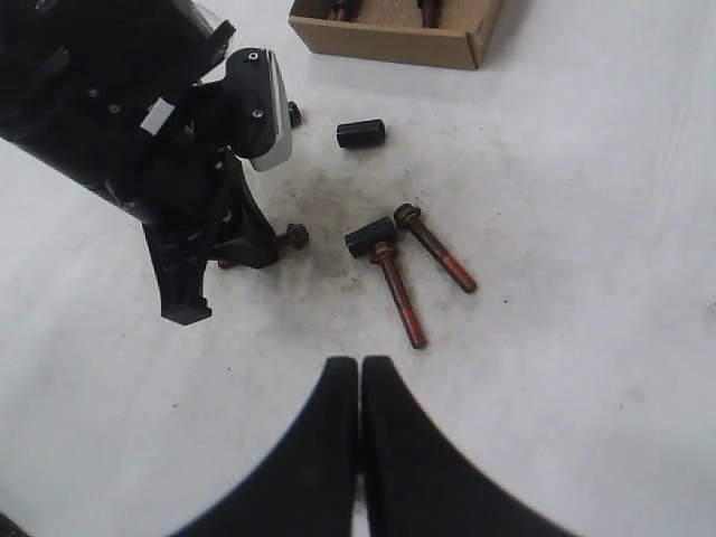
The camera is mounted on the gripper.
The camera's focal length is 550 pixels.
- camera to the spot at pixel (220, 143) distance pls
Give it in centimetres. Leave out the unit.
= 29.5
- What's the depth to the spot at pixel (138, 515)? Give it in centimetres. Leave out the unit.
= 37.3
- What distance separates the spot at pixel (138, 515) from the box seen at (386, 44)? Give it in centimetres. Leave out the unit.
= 37.6
